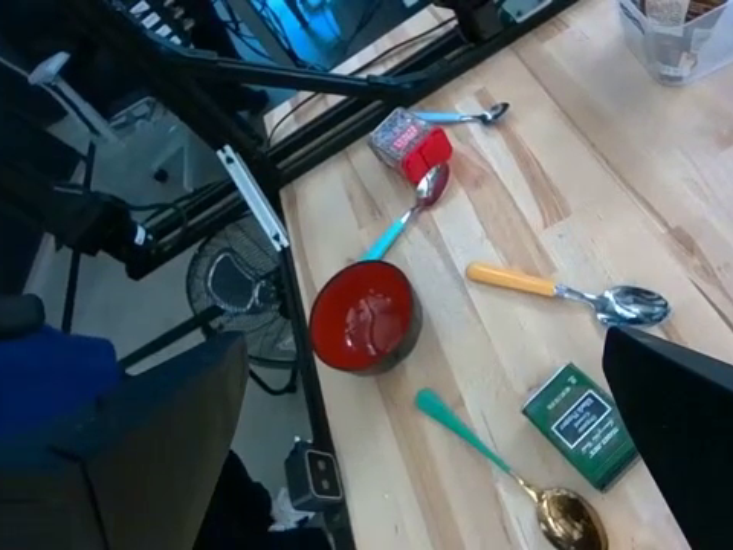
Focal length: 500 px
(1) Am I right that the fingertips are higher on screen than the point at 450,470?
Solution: Yes
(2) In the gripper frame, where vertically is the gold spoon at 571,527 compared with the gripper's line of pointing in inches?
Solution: Down: 9.5 inches
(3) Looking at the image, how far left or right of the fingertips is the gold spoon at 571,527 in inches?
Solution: Right: 4.7 inches
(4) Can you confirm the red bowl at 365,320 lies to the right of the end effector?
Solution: No
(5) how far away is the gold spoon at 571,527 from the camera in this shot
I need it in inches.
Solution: 14.0 inches
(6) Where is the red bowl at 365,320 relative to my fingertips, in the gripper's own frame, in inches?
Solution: Left: 1.4 inches, down: 6.6 inches, forward: 14.1 inches
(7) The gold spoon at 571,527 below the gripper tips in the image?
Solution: Yes
